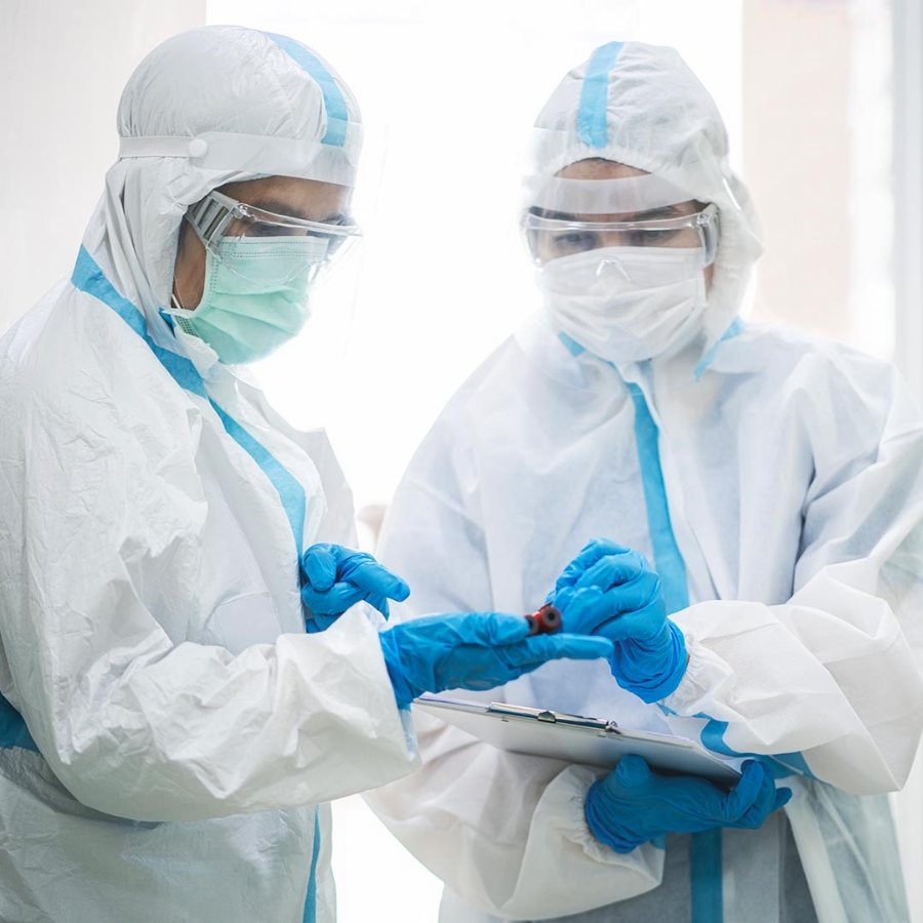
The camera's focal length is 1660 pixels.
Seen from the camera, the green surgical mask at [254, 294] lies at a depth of 1.380 metres.
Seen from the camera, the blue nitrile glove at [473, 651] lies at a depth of 1.241 metres.
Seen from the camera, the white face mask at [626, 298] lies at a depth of 1.556 metres.
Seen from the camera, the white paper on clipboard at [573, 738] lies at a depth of 1.418 metres.
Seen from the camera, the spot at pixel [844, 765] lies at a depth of 1.431 metres.
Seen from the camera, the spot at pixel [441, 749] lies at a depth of 1.577 metres.
